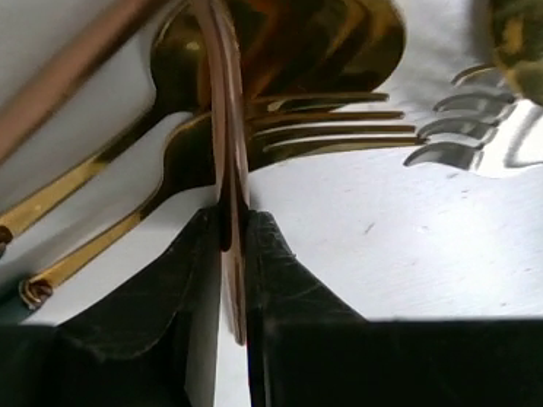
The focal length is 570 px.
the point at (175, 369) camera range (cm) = 6.4
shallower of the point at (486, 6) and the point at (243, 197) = point at (486, 6)
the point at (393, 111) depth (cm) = 12.7
